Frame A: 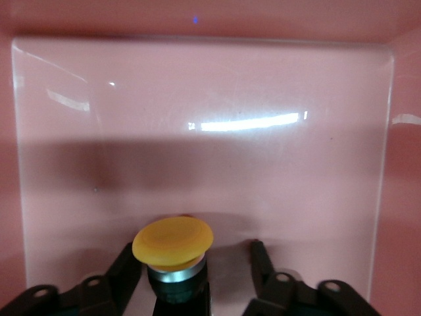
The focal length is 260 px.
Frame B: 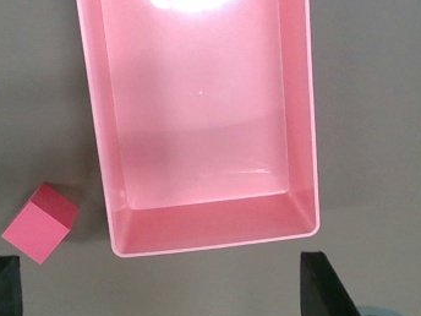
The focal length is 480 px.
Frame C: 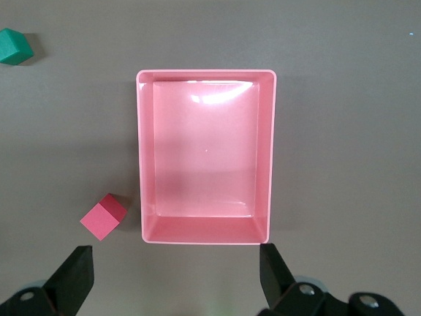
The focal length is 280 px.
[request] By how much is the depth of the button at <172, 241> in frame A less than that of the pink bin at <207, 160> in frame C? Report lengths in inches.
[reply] 18.9 in
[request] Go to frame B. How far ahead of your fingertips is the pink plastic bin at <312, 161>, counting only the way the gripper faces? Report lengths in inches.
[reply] 14.6 in
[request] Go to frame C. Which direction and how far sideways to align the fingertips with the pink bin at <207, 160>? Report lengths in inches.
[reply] 1.6 in right
